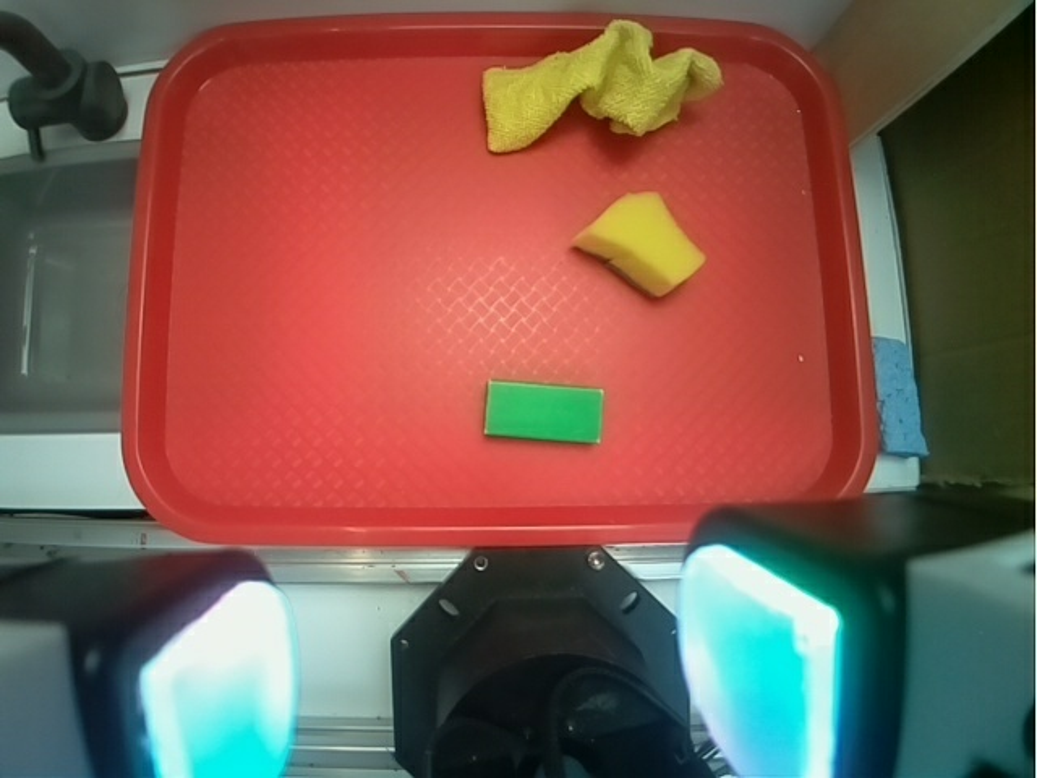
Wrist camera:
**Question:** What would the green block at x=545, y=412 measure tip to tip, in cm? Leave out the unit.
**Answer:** 6.3

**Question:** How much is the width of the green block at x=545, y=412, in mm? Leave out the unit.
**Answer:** 30

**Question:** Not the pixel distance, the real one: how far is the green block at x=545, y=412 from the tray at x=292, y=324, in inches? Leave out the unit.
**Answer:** 5.9

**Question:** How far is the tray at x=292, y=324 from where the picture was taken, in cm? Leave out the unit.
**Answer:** 29.8

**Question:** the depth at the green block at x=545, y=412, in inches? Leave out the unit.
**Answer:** 11.2

